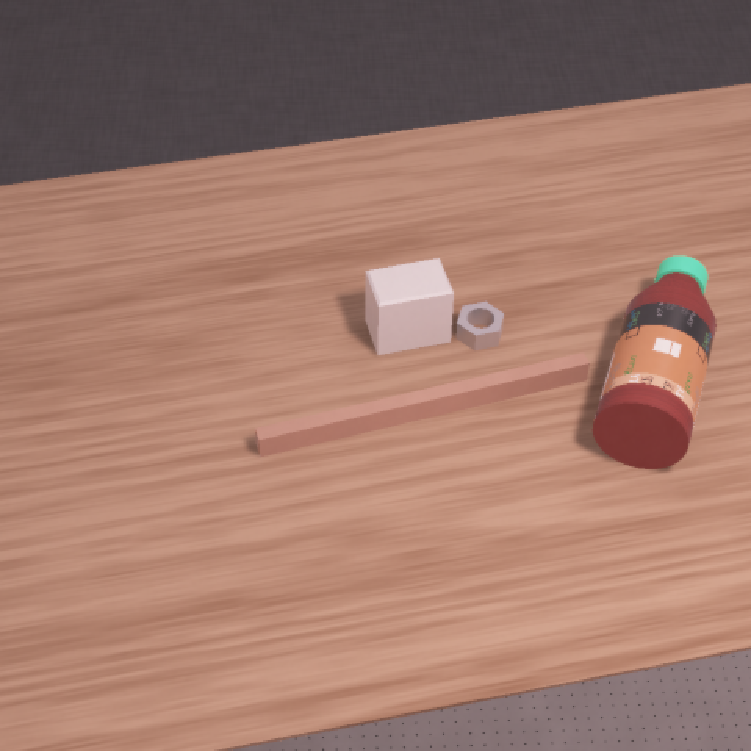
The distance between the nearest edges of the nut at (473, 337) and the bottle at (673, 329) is 0.07 m.
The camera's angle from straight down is 43 deg.
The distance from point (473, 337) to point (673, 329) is 0.12 m.
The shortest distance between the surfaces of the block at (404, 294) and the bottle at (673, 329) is 0.10 m.
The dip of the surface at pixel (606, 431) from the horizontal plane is 90 deg.
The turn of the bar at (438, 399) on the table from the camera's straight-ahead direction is 72 deg.
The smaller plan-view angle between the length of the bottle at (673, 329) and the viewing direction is 17 deg.
